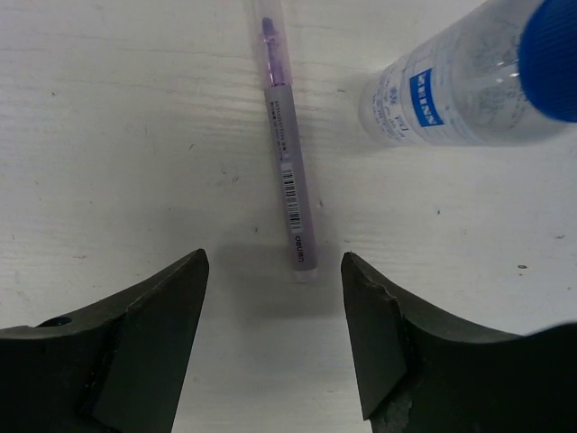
Input: Does this frame include the purple-tinted marker? Return JSON.
Output: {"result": true}
